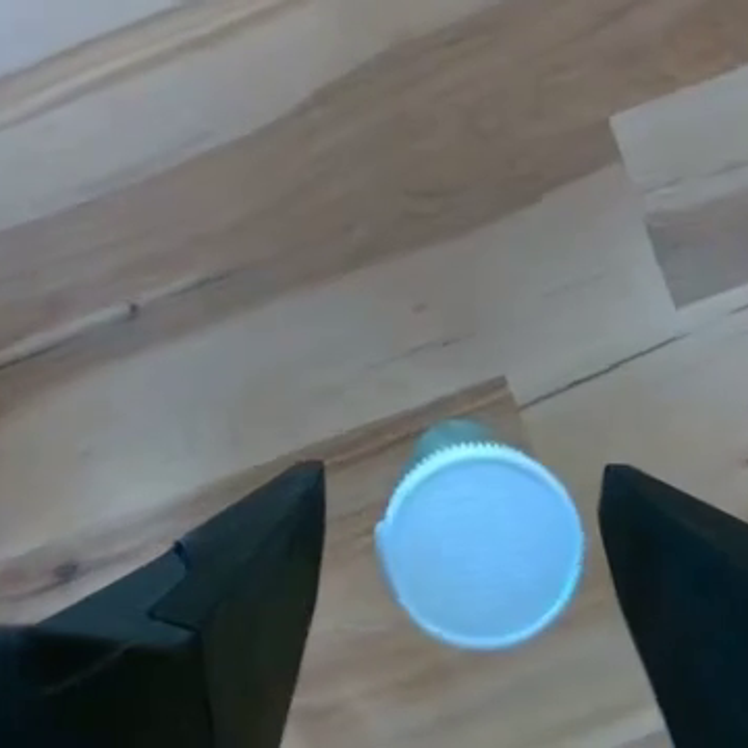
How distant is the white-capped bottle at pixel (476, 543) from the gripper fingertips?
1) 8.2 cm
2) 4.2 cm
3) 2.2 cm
3
